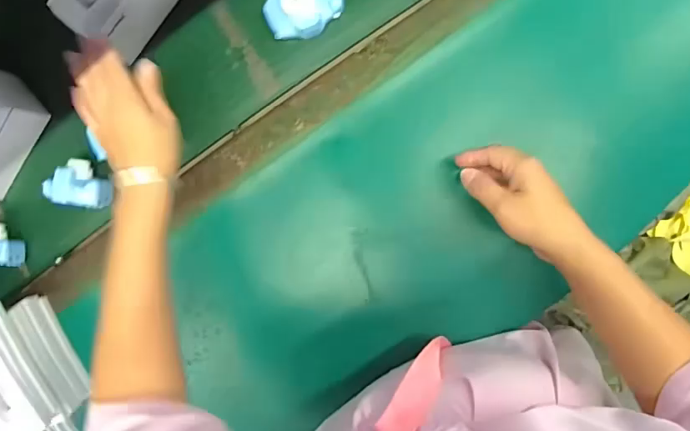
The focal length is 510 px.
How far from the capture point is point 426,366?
43.8 centimetres

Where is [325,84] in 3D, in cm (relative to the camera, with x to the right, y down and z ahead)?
(-2.2, -14.0, 53.9)

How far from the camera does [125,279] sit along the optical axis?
0.38 metres

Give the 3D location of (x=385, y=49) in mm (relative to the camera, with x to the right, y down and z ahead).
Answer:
(43, -177, 527)

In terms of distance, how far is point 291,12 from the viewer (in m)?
0.51

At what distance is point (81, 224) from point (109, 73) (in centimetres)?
26.5

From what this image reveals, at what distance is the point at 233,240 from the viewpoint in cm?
54.7

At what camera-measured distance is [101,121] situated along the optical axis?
403 mm

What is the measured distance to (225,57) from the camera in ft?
1.81

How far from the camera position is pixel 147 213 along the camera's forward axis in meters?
0.40

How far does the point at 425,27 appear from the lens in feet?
1.71

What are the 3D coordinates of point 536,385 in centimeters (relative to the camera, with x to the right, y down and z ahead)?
(15.8, 15.0, 39.8)

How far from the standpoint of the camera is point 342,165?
528 mm

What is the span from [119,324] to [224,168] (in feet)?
0.75
